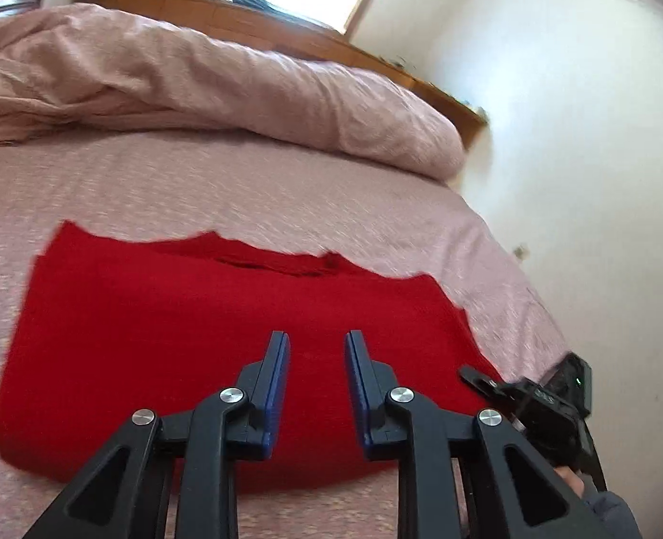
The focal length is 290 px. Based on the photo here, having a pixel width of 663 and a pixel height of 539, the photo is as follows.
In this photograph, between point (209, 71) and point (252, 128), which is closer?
point (209, 71)

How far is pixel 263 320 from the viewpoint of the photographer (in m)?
0.240

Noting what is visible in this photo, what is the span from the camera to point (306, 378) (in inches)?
8.51

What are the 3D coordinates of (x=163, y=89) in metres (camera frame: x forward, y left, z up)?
(0.338, 0.258, 0.279)

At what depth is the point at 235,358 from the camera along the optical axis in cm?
20.7

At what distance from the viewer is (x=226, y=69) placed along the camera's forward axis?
1.245 feet

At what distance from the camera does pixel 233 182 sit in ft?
1.278

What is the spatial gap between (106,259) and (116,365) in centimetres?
10.3

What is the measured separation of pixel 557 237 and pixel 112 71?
6.484 feet

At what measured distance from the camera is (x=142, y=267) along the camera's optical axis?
0.718 feet

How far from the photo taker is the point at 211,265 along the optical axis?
0.255 m

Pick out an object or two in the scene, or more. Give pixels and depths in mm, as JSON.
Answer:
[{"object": "rumpled pink duvet", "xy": [203, 78], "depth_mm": 369}, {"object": "red knitted garment", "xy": [203, 350], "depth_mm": 198}, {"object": "bed", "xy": [174, 183], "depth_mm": 334}]

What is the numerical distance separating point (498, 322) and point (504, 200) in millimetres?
1579

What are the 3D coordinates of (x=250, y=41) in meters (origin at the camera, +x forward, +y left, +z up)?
(1.553, 0.554, 1.607)

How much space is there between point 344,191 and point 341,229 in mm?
121

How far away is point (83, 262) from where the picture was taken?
0.620ft

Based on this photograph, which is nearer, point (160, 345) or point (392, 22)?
point (160, 345)

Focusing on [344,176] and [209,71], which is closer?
[209,71]
